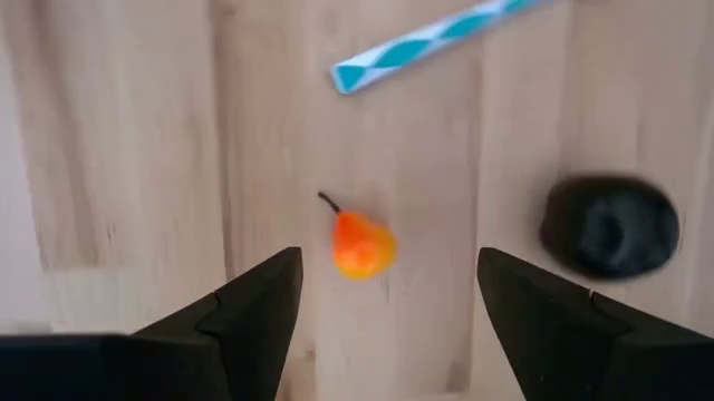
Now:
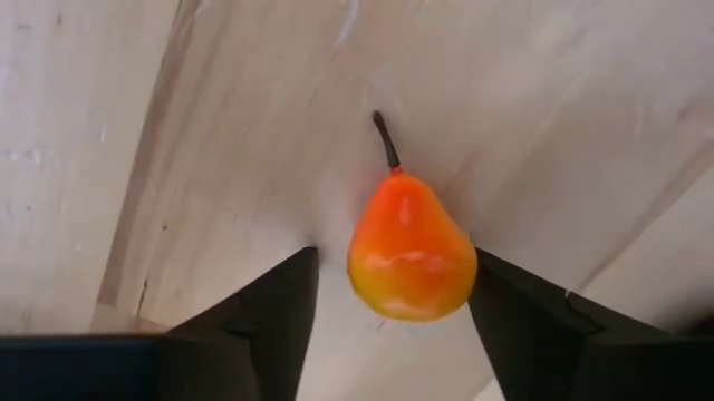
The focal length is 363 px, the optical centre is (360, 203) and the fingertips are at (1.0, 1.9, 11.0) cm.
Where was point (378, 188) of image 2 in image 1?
[336, 222]
